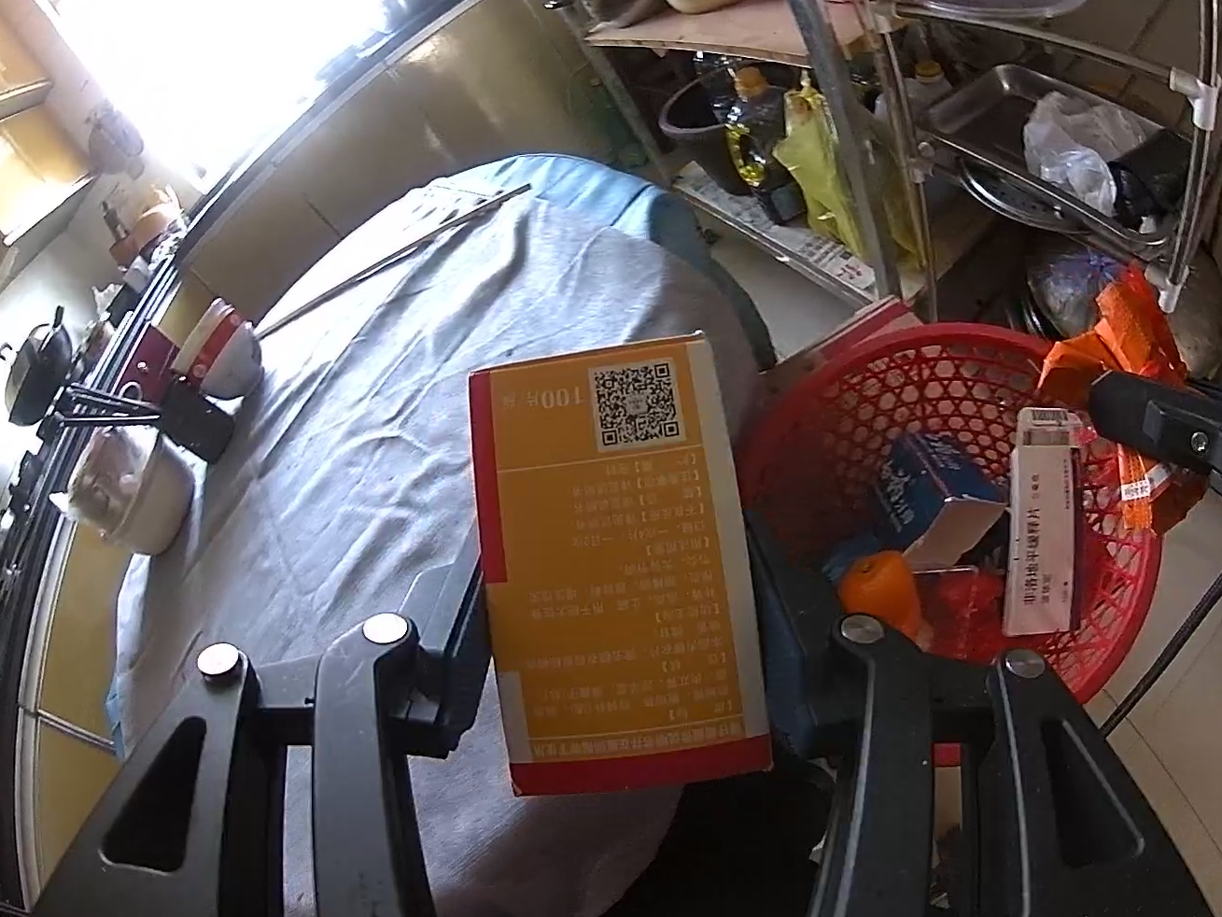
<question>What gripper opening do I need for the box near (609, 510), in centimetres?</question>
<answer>Roughly 4.4 cm.</answer>
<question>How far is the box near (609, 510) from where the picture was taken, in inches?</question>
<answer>Roughly 3.7 in.</answer>
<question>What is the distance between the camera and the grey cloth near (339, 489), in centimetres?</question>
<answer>Roughly 41.0 cm.</answer>
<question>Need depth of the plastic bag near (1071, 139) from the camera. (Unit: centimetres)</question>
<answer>Roughly 37.9 cm.</answer>
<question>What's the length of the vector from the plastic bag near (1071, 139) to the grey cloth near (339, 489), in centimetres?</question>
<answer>Roughly 71.9 cm.</answer>
